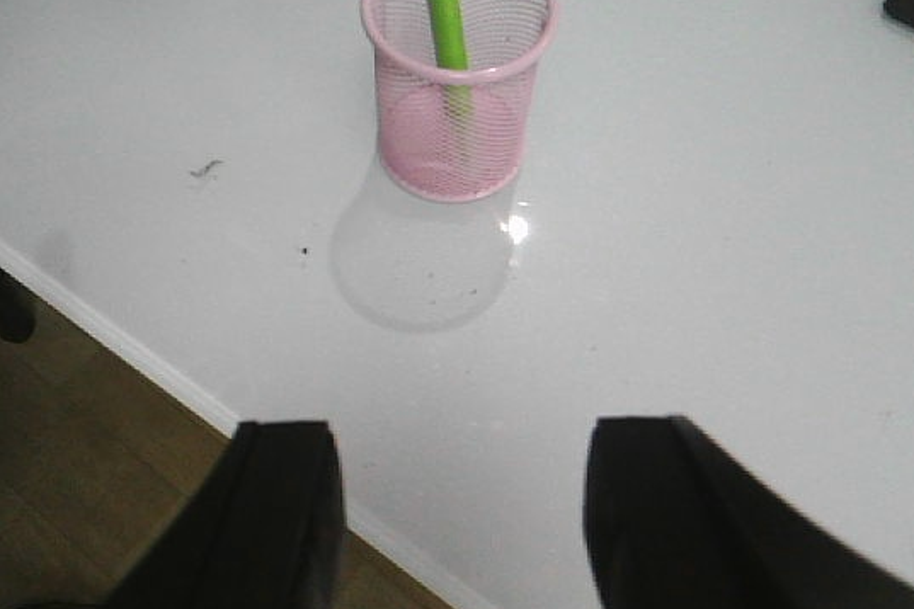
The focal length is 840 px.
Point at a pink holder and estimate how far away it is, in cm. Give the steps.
Position in the image: (451, 126)
Edge pixels: (377, 80), (536, 62)
Apparent size = sqrt((536 - 377)^2 + (80 - 62)^2) = 160 px
Real size ≈ 7.3 cm
Distance = focal length * real size / apparent size = 840 * 7.3 / 160 = 38.3 cm
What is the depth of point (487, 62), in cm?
44.5
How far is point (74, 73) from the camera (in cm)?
47.8
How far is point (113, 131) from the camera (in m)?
0.459
